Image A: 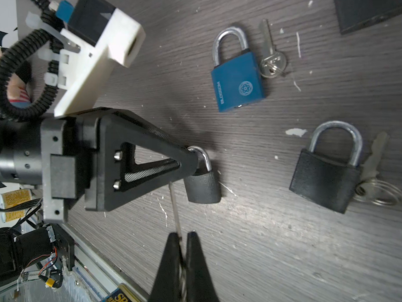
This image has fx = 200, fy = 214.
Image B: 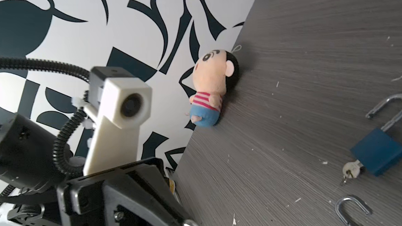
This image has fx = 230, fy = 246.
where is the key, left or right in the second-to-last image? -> Right.
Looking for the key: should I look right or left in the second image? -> Right.
